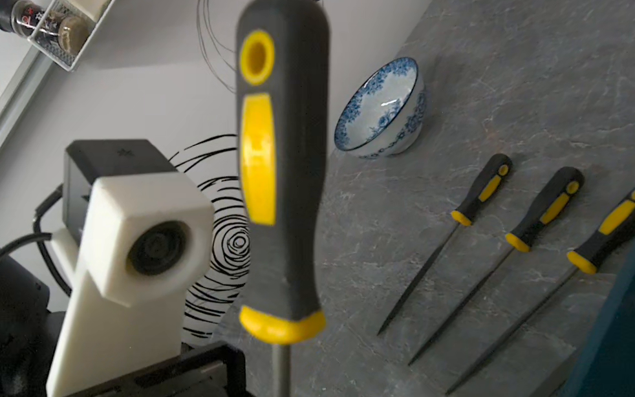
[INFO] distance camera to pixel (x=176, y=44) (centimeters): 60.5
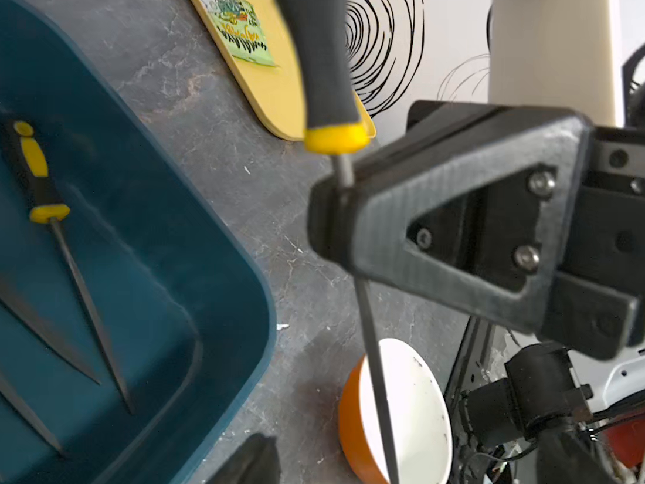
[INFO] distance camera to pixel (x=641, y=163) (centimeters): 9.6
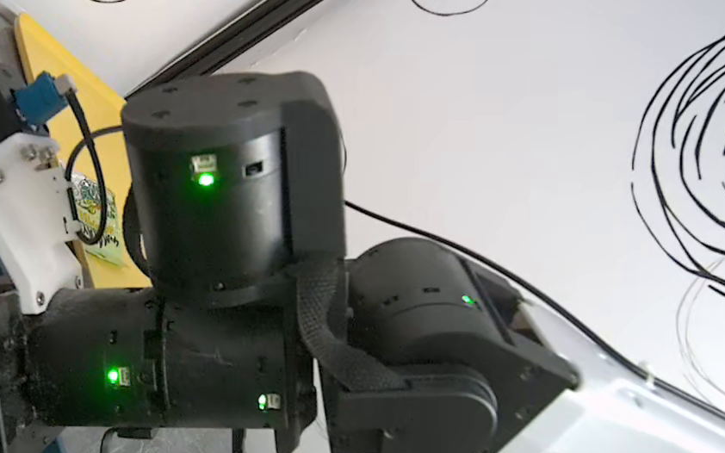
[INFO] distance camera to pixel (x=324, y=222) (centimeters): 19.6
